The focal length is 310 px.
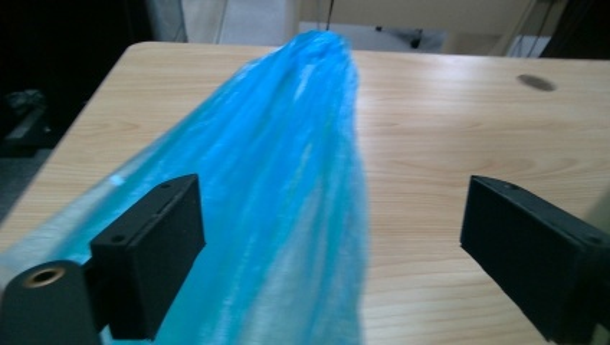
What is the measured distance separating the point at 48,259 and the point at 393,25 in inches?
68.18

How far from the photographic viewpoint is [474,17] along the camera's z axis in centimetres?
162.2

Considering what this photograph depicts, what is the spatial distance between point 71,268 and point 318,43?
1.314ft

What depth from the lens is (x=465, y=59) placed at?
474mm

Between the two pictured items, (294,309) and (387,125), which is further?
(387,125)

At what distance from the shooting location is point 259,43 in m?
2.116

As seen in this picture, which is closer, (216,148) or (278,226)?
(278,226)

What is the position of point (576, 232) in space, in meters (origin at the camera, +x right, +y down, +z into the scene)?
(0.058, 0.013, 0.066)

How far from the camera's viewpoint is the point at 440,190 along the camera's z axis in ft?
0.848

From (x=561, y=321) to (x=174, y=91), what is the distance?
1.149 feet

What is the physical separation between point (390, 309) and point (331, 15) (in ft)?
5.152

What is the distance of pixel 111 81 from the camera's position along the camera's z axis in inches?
13.24

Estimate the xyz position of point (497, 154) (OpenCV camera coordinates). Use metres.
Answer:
(0.187, -0.018, 0.302)

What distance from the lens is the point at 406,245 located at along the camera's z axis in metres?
0.216

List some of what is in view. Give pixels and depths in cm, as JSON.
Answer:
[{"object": "blue bag", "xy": [288, 189], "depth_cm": 23.6}]

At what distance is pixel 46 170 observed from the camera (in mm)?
236

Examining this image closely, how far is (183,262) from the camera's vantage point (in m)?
0.085

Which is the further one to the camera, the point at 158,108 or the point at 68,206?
the point at 158,108
